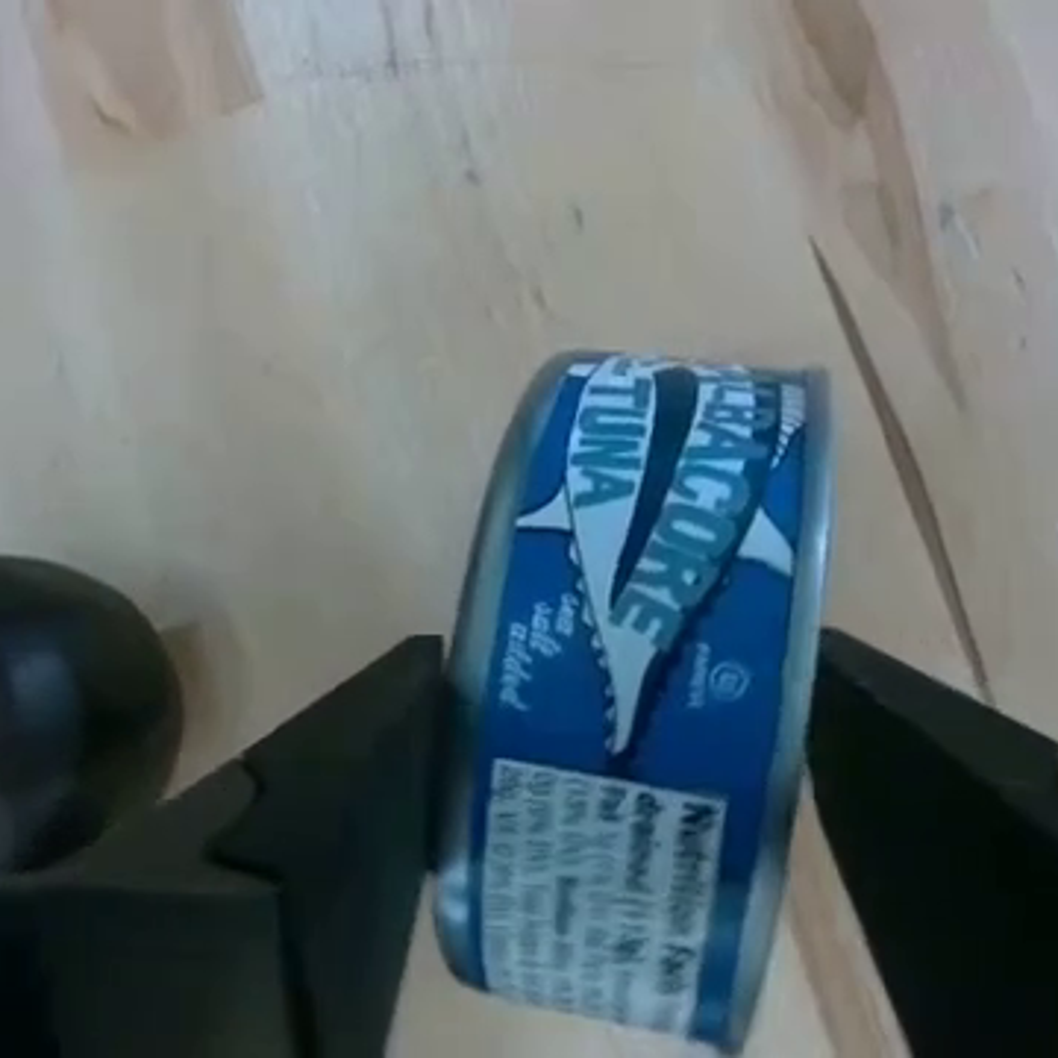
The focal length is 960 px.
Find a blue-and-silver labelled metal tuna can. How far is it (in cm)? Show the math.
Position in the image: (645, 586)
Endpoints: (451, 669), (807, 714)
Size in pixels = sqrt((807 - 451)^2 + (714 - 669)^2) = 359 px
Real size ≈ 3.3 cm
Distance from the camera = focal length * real size / size in pixels = 960 * 3.3 / 359 = 8.8 cm
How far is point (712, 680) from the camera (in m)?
0.09
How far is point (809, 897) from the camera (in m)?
0.16
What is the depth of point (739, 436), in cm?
9.6
